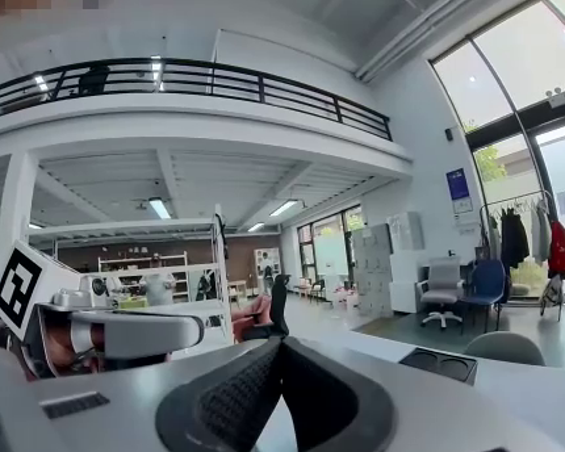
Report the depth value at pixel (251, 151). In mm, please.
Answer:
about 2181mm
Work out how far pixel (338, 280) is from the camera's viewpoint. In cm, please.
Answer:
about 494.9cm
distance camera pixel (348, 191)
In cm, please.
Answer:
about 458.2cm
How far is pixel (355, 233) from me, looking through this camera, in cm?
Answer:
about 407.3cm
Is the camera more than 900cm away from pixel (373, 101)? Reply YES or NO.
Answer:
NO
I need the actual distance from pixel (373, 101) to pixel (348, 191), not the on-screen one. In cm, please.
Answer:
about 211.5cm
